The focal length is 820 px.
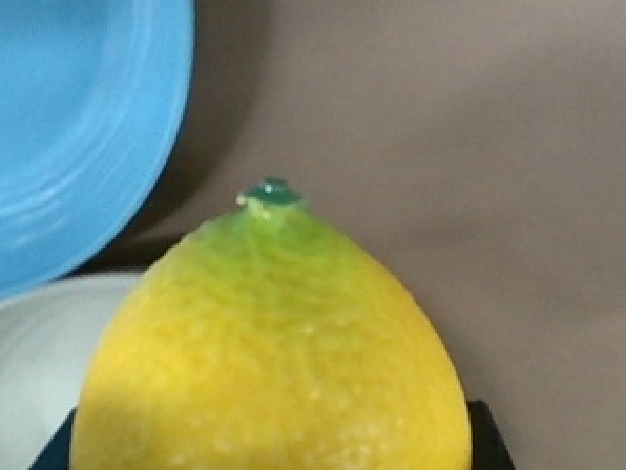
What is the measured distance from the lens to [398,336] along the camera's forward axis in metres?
0.127

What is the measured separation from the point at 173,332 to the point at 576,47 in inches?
5.72

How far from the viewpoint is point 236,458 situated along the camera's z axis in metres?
0.113

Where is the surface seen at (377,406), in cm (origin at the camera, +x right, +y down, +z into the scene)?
(0.9, 2.4, 11.8)

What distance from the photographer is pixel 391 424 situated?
119 mm

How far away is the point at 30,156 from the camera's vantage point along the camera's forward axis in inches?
9.98

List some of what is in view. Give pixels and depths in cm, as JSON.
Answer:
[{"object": "lemon", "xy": [269, 437], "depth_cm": 11.3}]

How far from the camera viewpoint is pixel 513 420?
291mm

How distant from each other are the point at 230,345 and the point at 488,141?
138mm

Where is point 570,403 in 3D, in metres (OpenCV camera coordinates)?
(0.089, 0.058, 0.286)

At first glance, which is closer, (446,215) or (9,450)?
(446,215)

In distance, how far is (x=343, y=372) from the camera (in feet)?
0.388

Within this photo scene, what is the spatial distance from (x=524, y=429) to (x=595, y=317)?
5.3 centimetres

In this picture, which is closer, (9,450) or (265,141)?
(265,141)

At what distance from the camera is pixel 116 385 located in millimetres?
124

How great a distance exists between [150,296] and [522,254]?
15.3 centimetres

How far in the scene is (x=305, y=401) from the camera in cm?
11.5

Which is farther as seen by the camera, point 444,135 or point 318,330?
point 444,135
